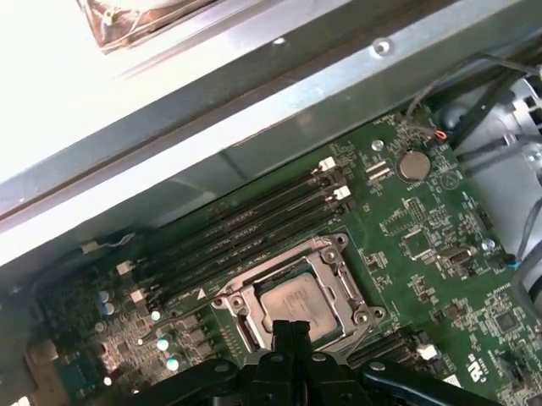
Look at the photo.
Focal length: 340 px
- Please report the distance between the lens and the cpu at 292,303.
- 221 millimetres
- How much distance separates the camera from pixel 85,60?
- 263 millimetres
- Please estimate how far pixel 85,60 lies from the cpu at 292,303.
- 244 millimetres
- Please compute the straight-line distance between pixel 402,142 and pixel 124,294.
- 219 millimetres
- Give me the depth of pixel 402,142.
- 230 millimetres
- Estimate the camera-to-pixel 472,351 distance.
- 225 millimetres
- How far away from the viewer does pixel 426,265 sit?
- 227 millimetres
